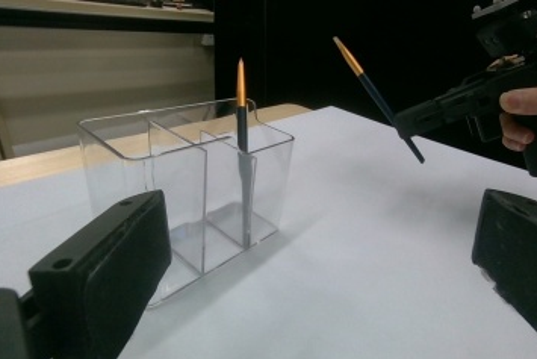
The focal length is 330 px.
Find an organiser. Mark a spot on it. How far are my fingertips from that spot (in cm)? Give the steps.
Where the fingertips would meet: pixel (315, 203), depth ≈ 11.4 cm
Organiser: pixel (186, 188), depth ≈ 17.9 cm
Ahead = object depth − fingertip depth = 17.9 − 11.4 = 6.5 cm
Right of the fingertips ≈ -6.5 cm
Down from the fingertips ≈ -0.4 cm
Total distance = √(ahead² + right² + down²) = √(6.5² + (-6.5)² + (-0.4)²) = 9.2 cm
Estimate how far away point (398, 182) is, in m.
0.402
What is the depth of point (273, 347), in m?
0.188
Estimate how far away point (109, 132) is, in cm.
19.2
